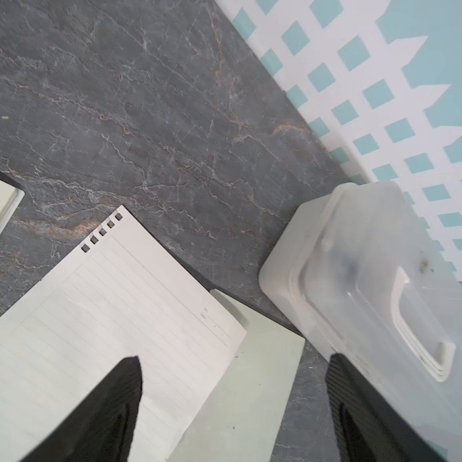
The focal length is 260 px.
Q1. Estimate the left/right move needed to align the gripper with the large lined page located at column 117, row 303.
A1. Left by 10.7 centimeters

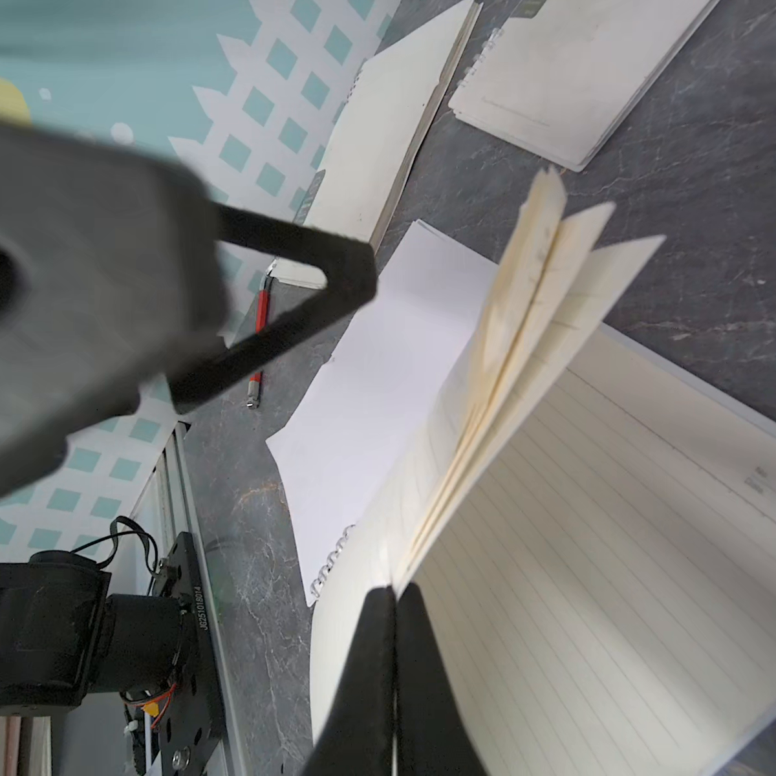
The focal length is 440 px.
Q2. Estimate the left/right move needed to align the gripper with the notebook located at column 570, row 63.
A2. Right by 10.4 centimeters

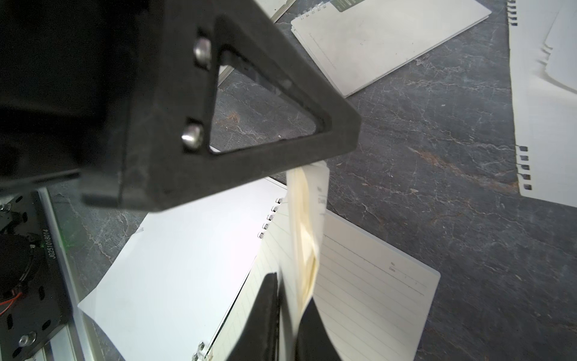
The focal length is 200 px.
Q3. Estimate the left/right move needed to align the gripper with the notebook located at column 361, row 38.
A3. Right by 10.8 centimeters

